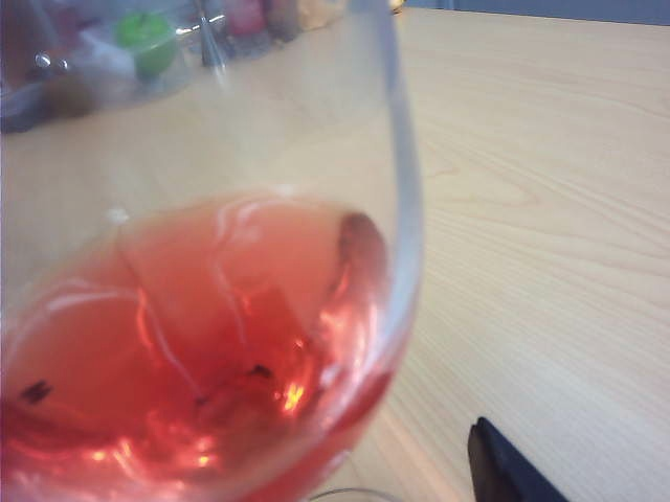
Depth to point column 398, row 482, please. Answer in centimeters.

18.3 centimeters

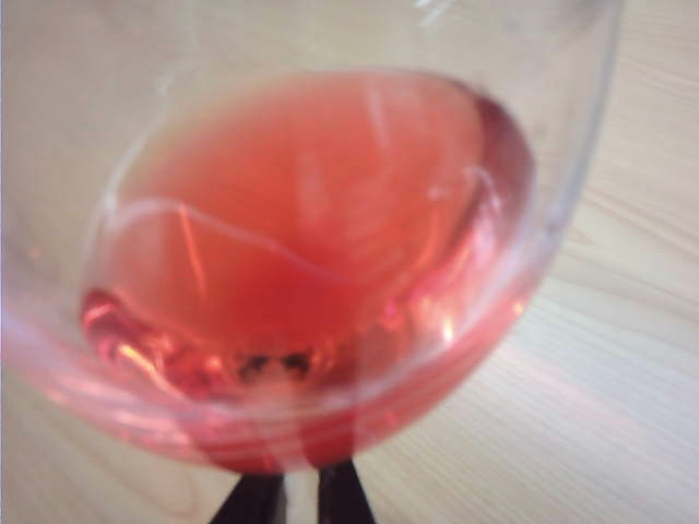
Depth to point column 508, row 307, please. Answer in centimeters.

23.2 centimeters

